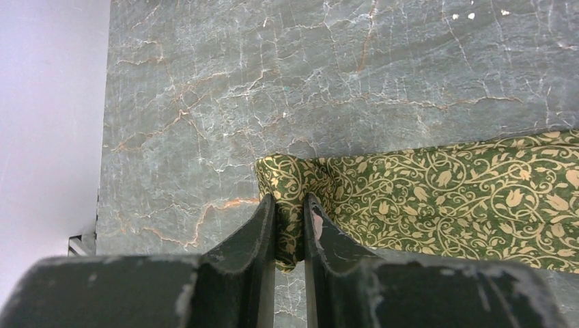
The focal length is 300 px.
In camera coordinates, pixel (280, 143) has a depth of 0.214 m.
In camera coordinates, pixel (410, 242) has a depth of 0.159 m.
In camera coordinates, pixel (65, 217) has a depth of 0.437 m.
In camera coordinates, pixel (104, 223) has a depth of 0.385 m.
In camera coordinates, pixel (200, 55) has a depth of 0.262 m.
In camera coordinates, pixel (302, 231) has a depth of 0.127 m.
